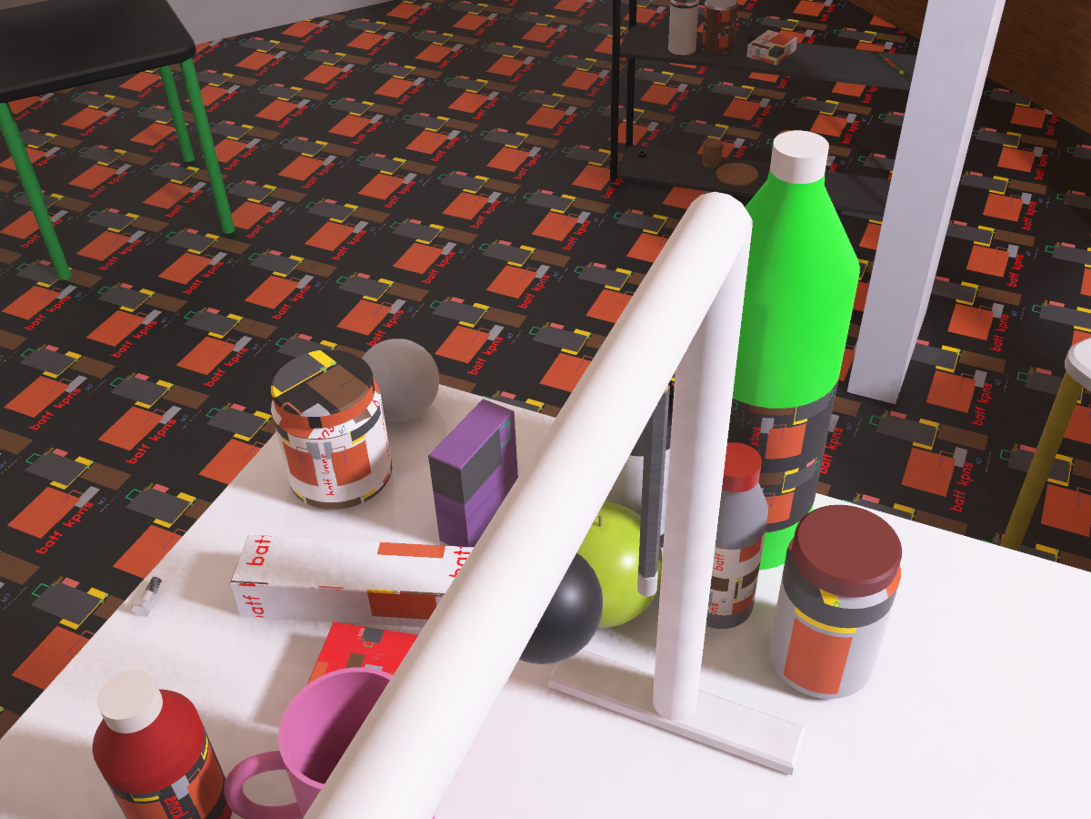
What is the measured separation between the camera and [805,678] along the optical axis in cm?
70.2

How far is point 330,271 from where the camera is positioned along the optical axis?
2539 millimetres

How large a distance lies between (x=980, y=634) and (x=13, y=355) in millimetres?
2140

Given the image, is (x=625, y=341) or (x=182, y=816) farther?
(x=182, y=816)

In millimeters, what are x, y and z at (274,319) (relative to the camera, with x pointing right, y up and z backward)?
(-582, 192, -2413)

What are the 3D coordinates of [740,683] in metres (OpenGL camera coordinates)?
(0.126, -0.177, -0.726)

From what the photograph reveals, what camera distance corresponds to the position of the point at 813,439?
2.360 ft

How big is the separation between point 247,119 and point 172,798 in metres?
2.734

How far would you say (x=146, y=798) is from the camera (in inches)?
23.69

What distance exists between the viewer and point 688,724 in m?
0.691

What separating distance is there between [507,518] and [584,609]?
4.7 cm

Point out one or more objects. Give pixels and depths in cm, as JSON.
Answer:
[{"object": "jar", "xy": [331, 429], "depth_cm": 79.1}, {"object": "box", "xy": [344, 580], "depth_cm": 75.1}]

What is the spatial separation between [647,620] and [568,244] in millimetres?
1903

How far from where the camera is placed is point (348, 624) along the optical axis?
0.734 m

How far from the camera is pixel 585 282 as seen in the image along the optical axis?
2.484 meters

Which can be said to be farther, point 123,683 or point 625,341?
point 123,683

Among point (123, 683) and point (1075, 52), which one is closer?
point (123, 683)

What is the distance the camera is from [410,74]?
3255mm
